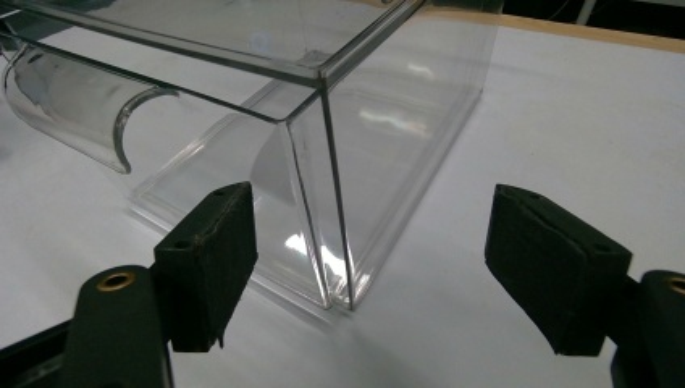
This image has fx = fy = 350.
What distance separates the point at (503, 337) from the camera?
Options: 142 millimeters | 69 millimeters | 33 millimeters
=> 142 millimeters
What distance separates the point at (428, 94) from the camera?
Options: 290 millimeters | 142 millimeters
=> 142 millimeters
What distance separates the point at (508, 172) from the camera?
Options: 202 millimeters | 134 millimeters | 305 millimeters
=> 202 millimeters
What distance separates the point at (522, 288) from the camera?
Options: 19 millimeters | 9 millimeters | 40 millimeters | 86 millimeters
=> 86 millimeters
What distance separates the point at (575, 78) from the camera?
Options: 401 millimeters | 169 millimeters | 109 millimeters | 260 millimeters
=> 260 millimeters
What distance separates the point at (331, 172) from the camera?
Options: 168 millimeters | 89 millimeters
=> 89 millimeters
